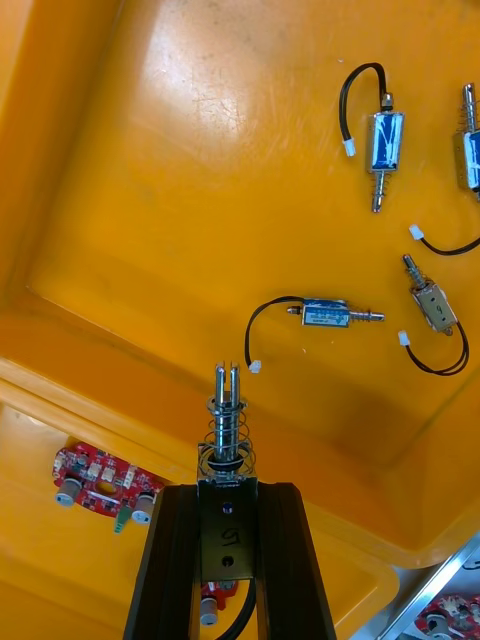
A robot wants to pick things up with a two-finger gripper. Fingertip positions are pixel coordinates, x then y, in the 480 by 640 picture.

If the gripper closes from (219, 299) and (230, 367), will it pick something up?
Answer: No

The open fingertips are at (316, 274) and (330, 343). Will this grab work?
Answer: Yes

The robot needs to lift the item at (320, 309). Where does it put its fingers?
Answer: [[298, 283], [313, 337]]

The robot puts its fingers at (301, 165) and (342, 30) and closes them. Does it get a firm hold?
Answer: No

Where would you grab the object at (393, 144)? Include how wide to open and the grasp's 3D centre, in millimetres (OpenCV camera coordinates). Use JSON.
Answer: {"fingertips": [[326, 169], [421, 115]], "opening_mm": 57, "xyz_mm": [79, -93, 217]}

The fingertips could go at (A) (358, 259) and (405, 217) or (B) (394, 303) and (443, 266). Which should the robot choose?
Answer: B

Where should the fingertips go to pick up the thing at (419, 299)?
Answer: [[394, 304], [449, 271]]

